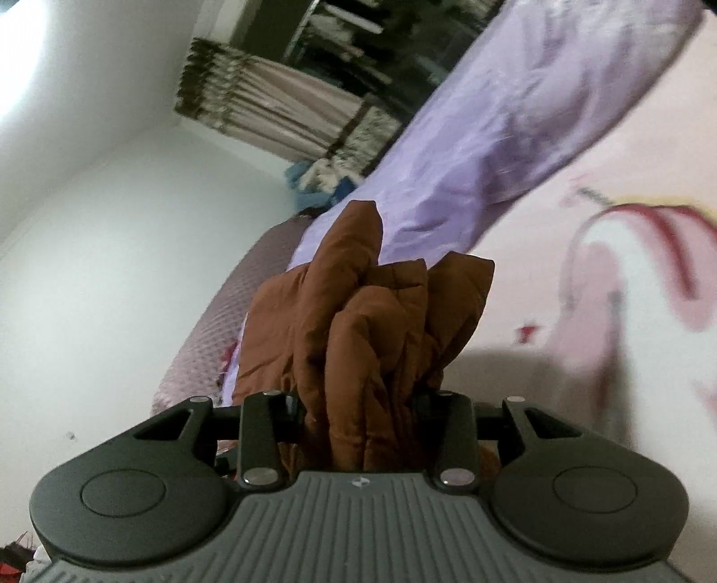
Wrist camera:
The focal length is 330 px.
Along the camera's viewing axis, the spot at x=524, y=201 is 0.4 m out.
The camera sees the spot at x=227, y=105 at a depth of 2.3 m.
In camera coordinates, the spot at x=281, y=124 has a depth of 2.3 m.
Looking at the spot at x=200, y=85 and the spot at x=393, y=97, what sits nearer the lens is the spot at x=200, y=85.
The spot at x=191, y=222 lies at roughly 2.3 m from the camera.
